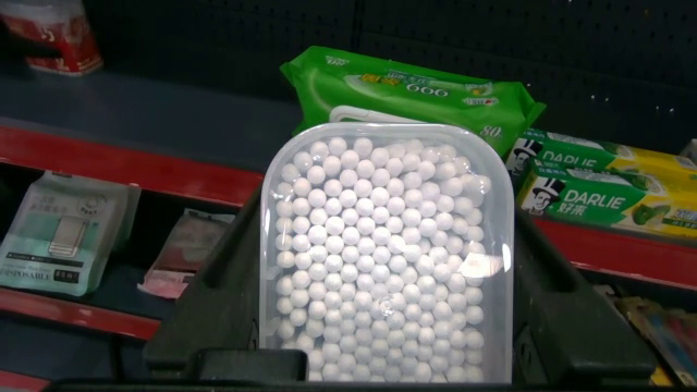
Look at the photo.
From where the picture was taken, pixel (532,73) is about 548 mm away.
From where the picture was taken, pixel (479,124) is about 281 mm away.
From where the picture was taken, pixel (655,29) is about 494 mm away.
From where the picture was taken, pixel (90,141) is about 363 mm away.
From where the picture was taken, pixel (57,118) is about 385 mm away.
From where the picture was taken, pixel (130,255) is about 738 mm away.
